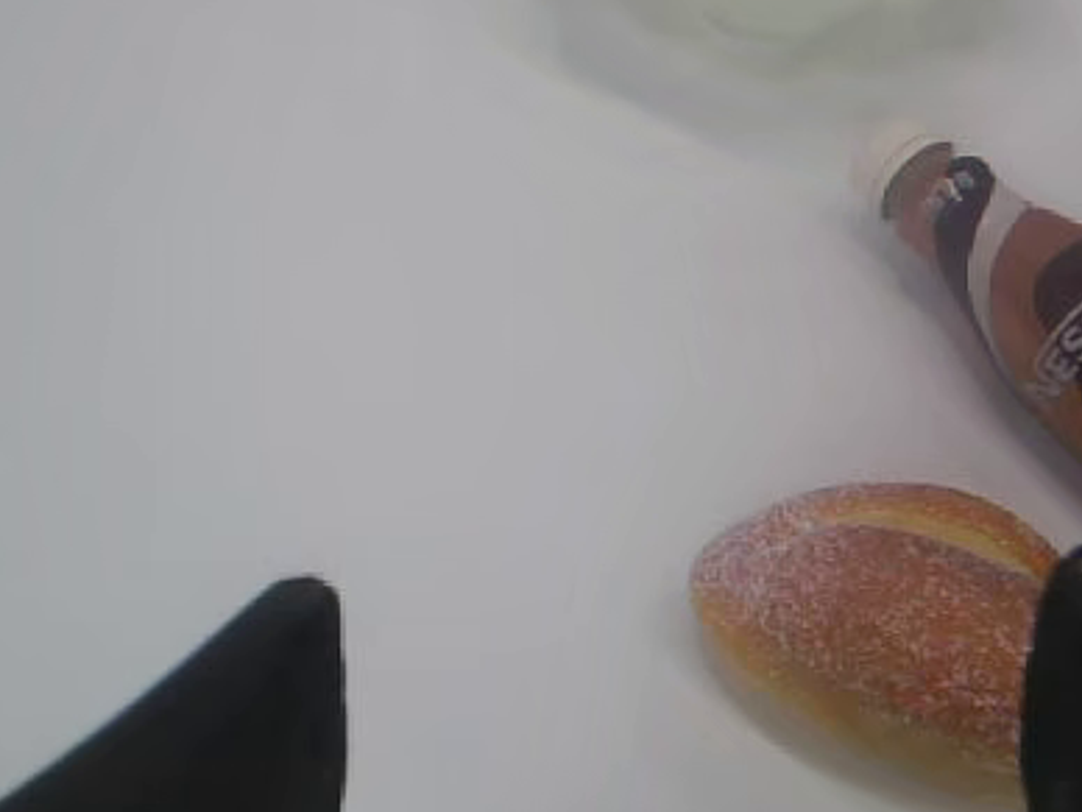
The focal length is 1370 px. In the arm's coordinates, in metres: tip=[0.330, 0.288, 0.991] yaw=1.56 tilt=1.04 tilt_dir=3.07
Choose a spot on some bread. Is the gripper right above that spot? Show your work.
Bread: pixel (882, 618)
Spot straight below the gripper: below the image
Gap right in the image: about 0.066 m
Gap up in the image: about 0.091 m
Image right, in the arm's axes = (cos(yaw), sin(yaw)) = (cos(1.56), sin(1.56)) = (0.011, 1.000)
Image up, in the arm's axes = (-sin(yaw), cos(yaw)) = (-1.000, 0.011)
Move = gap right * image right + gap up * image up = 0.066 * (0.011, 1.000) + 0.091 * (-1.000, 0.011) = (-0.090, 0.067) m
Goal = tip + move = (0.330, 0.288) + (-0.090, 0.067) = (0.240, 0.355) m
Length of the move = sqrt((-0.090)^2 + 0.067^2) = 0.112 m
Lined up (within 0.02 m)? 0.112 >= 0.02, so no
